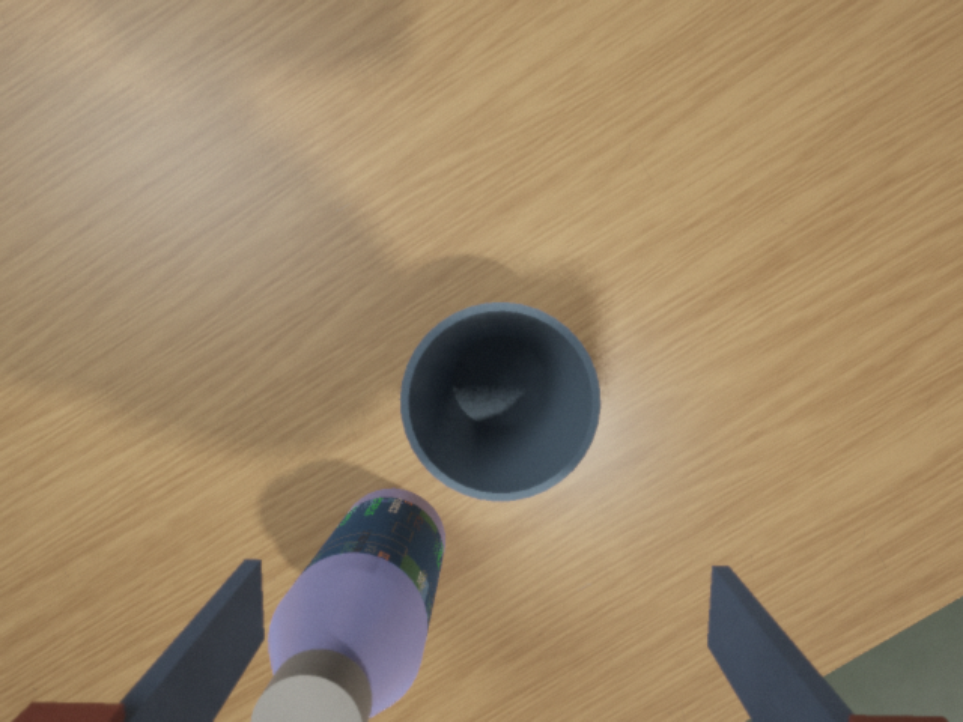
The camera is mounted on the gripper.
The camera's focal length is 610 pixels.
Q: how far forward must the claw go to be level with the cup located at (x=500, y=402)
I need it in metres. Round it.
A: Approximately 0.15 metres.
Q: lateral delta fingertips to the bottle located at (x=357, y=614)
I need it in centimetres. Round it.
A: My estimate is 4 centimetres to the left.
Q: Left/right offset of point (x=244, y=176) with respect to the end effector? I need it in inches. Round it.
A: Looks like 5 inches to the left.
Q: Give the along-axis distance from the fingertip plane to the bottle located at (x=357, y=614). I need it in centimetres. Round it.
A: Estimated 4 centimetres.
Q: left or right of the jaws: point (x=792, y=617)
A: Pretty sure it's right.
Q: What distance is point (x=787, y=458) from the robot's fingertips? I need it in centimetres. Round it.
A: The fingertips are 21 centimetres from point (x=787, y=458).
